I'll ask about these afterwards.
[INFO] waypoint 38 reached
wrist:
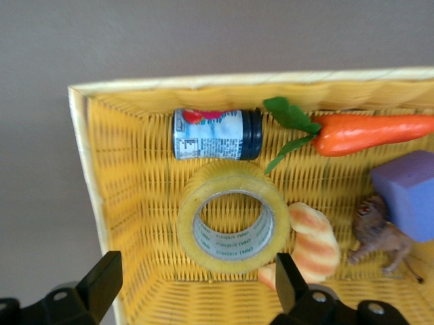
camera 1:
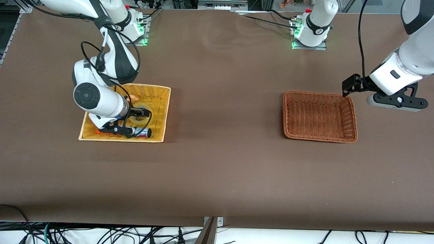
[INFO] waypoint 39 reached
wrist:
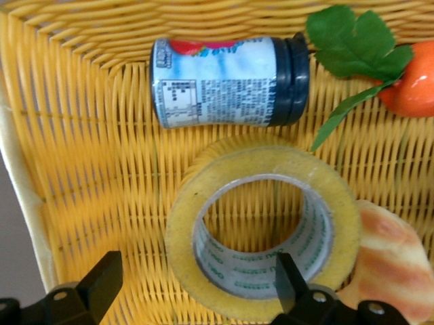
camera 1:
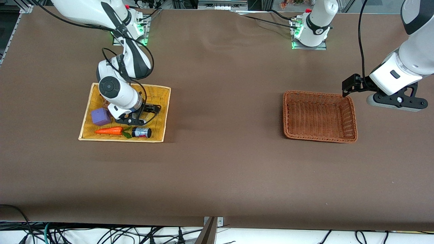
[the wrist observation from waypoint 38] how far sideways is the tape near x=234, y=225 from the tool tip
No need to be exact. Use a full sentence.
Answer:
Measured left/right from the fingertips, the tape near x=234, y=225 sits 0.03 metres to the right.
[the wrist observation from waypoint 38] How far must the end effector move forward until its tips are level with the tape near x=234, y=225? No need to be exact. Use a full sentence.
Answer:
The approach depth from the fingertips to the tape near x=234, y=225 is about 0.15 metres.
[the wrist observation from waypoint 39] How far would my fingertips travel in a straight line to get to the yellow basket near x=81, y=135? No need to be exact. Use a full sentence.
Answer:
Measured from the fingertips, the yellow basket near x=81, y=135 is 0.11 metres away.
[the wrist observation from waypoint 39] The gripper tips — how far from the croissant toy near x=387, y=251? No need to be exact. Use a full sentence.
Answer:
The distance from the fingertips to the croissant toy near x=387, y=251 is 0.12 metres.
